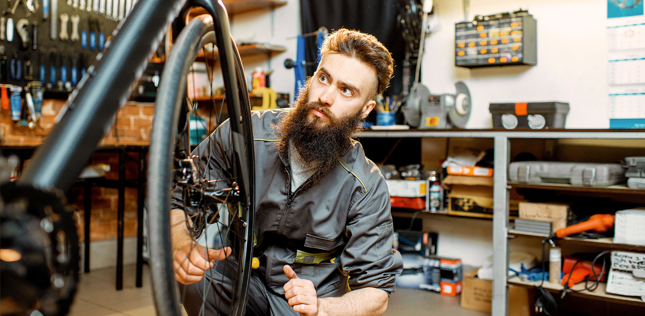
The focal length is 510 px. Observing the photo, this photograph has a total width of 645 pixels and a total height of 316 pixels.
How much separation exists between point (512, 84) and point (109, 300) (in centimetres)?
265

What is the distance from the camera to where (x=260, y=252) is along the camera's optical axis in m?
1.50

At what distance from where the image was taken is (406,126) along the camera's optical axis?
2928 mm

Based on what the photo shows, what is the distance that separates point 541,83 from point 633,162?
83 centimetres

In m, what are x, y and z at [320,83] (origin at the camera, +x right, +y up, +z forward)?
(-0.01, 0.21, 1.47)

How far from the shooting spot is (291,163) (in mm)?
1518

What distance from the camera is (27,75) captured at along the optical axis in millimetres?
3236

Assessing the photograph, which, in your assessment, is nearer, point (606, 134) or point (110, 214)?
point (606, 134)

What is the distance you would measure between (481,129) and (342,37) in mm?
1307

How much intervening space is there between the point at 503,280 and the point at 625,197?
2.72 feet

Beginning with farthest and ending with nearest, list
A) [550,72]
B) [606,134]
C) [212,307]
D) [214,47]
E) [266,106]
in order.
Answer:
[266,106]
[550,72]
[606,134]
[212,307]
[214,47]

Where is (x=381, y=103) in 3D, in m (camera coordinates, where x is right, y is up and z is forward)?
(0.38, 0.35, 3.23)

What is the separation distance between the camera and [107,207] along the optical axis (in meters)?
3.73

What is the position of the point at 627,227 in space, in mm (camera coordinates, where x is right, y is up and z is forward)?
(1339, -304, 2230)

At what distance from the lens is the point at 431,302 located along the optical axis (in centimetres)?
287

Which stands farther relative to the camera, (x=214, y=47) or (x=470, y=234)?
(x=470, y=234)

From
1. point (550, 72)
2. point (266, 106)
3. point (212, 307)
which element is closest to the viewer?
point (212, 307)

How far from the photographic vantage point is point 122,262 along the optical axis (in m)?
3.12

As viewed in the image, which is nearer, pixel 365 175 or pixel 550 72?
pixel 365 175

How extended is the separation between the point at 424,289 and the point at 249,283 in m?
2.07

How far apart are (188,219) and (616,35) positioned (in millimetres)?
2599

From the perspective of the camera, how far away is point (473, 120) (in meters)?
3.18

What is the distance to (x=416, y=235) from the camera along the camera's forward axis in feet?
10.4
